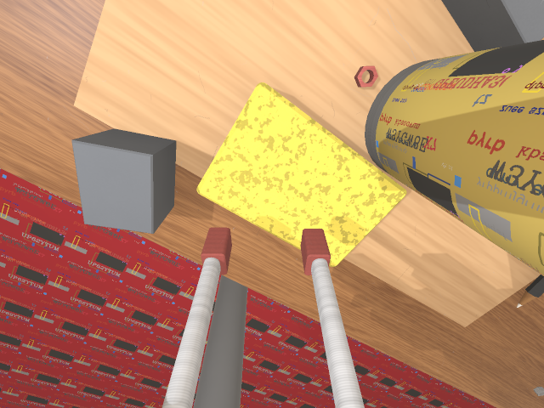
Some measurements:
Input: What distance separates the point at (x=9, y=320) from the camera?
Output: about 131.1 centimeters
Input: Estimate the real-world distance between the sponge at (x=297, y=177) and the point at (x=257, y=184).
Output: about 2.1 centimeters
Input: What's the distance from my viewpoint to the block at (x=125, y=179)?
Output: about 11.1 centimeters
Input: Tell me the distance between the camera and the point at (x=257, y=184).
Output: about 12.6 centimeters
